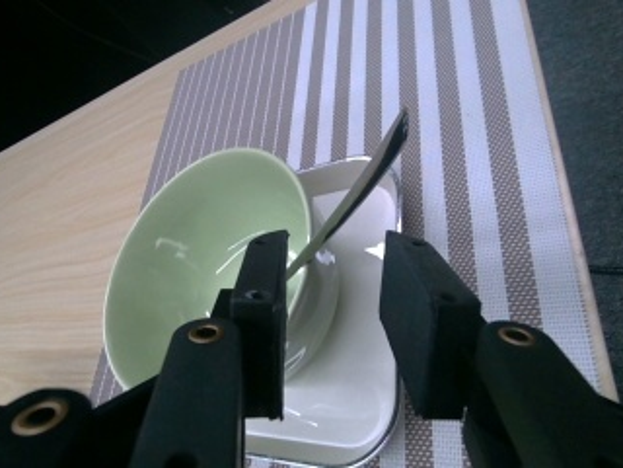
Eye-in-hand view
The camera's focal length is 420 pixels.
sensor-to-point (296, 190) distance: 7.0 inches
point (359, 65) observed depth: 11.4 inches
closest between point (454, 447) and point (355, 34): point (454, 447)
